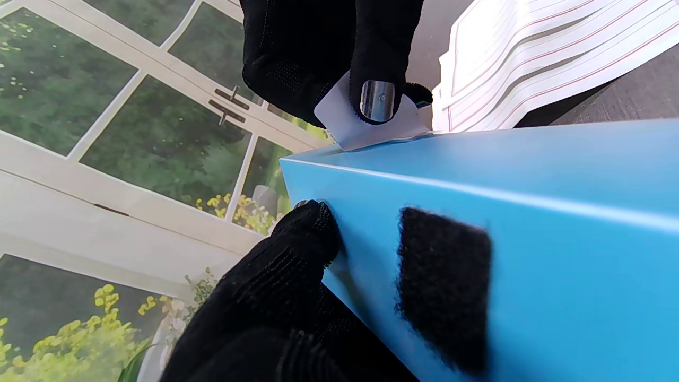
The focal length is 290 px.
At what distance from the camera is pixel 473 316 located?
0.058 meters

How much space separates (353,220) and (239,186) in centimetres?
44.1

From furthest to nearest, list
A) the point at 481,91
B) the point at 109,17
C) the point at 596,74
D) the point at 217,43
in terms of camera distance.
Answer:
the point at 217,43 → the point at 109,17 → the point at 481,91 → the point at 596,74

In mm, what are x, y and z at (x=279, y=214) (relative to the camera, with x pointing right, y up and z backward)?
(-93, -20, -520)

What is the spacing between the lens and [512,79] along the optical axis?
243mm

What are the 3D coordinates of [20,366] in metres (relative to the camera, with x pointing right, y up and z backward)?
(-0.305, -0.160, -0.276)

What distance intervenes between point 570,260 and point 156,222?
456 mm

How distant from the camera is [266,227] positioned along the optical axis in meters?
0.496

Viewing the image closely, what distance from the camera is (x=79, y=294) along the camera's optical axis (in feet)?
1.065

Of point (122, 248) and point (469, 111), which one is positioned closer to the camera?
point (469, 111)

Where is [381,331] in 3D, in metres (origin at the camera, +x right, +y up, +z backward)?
(0.016, -0.041, -0.093)

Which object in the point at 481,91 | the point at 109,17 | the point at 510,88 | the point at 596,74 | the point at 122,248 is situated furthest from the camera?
the point at 109,17

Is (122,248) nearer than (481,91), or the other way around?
(481,91)

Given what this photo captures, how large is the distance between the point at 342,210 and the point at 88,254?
389 millimetres

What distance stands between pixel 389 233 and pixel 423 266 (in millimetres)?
13

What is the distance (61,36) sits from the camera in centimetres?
42.9

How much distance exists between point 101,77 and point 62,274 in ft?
0.986

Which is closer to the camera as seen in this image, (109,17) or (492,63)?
(492,63)

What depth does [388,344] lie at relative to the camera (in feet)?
0.298

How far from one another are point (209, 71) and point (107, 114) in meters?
0.208

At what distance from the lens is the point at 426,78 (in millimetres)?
437

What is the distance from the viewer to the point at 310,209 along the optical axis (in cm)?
10.4

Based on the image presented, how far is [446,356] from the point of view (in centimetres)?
6.8
